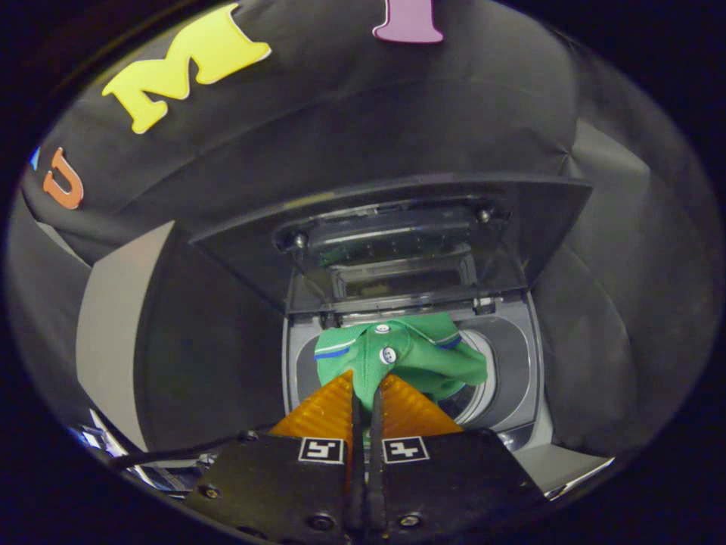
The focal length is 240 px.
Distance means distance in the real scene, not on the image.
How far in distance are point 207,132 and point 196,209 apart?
1.025ft

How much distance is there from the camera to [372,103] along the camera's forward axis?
1.310 feet

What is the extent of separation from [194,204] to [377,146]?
1.812 feet

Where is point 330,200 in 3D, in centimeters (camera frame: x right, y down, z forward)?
(-2.2, -5.6, 15.8)

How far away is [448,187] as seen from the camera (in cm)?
14.7

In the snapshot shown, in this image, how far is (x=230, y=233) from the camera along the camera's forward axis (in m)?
0.181

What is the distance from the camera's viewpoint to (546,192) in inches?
5.45

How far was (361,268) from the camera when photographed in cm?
22.6

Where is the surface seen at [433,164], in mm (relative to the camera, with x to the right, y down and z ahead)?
(197, -350, 605)

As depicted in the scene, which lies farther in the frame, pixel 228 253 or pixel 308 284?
pixel 308 284

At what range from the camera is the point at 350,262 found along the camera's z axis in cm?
21.2

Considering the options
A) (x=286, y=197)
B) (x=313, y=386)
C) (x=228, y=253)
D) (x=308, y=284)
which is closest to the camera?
(x=228, y=253)

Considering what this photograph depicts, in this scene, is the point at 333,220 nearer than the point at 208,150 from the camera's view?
Yes

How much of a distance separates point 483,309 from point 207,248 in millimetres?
338

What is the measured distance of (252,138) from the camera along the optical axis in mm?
424

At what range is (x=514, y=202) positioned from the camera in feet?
0.501

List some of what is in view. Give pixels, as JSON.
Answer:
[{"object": "grey top-loading washing machine", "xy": [521, 371]}]

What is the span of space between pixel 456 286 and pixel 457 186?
0.521 ft
